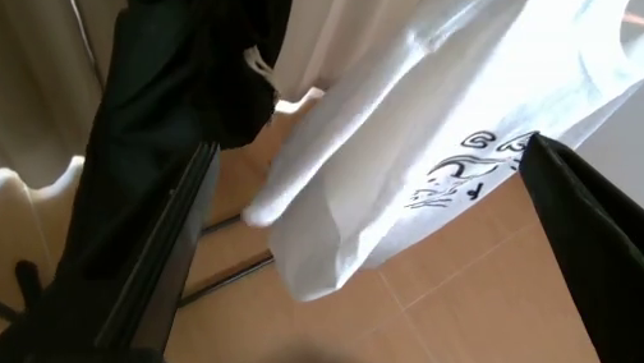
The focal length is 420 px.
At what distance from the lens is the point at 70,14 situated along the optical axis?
2.558ft

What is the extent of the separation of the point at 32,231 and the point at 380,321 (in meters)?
0.980

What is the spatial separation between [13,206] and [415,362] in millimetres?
1185

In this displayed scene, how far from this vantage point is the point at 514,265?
1441mm

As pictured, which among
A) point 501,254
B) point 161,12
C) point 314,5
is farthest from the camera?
point 501,254

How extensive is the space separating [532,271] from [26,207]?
61.85 inches

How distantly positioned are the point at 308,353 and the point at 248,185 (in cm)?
52.8

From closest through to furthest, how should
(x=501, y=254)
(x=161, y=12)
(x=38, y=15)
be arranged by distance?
(x=161, y=12) < (x=38, y=15) < (x=501, y=254)

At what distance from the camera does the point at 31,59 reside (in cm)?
81.9

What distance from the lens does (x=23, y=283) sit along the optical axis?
1.038 m

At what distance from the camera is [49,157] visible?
1.083 m

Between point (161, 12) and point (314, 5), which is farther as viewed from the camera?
point (314, 5)

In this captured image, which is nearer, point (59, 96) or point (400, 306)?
point (59, 96)

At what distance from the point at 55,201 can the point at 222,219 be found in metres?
0.445

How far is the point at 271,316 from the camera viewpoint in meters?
1.206

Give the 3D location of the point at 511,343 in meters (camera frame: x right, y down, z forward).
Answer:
(0.594, 0.509, 1.301)

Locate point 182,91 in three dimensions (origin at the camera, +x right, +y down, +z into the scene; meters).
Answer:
(-0.103, -0.066, 0.307)

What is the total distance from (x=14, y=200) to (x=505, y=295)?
1.485 m

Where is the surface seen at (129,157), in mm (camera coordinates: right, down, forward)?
(-130, -16, 285)

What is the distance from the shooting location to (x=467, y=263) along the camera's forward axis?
1.412 m

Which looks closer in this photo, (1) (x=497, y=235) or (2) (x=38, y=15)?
(2) (x=38, y=15)

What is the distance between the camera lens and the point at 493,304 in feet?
4.442

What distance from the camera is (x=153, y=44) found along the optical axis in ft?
0.873
